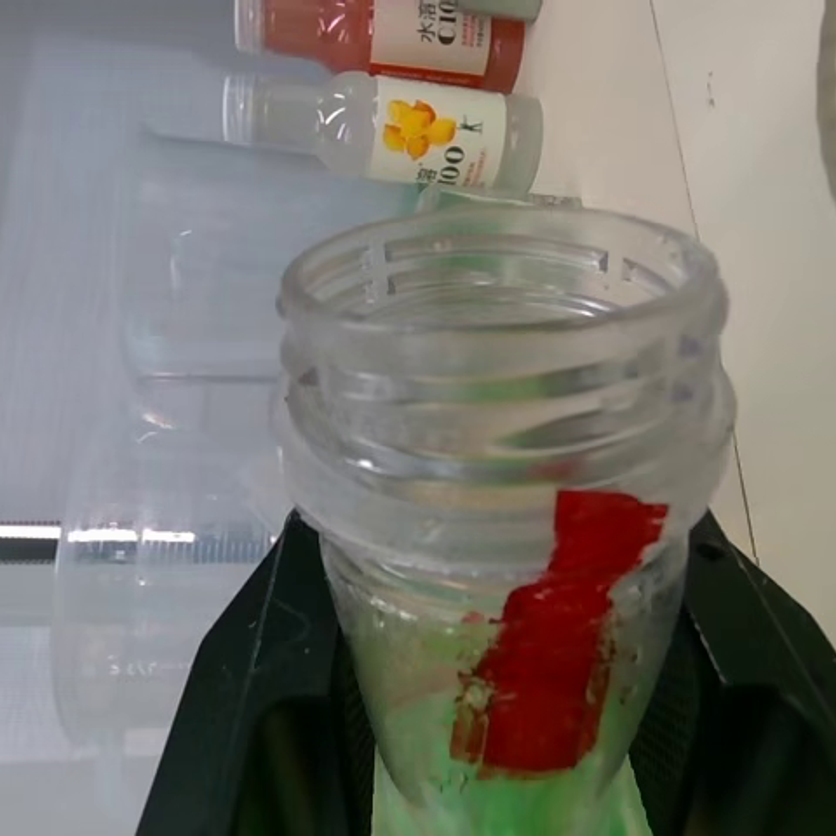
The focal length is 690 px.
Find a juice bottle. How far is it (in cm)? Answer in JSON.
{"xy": [370, 126], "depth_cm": 40.3}
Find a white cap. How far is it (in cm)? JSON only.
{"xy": [253, 44], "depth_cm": 46.5}
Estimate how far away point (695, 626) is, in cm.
6.2
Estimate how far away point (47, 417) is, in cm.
70.8
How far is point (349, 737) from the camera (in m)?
0.063
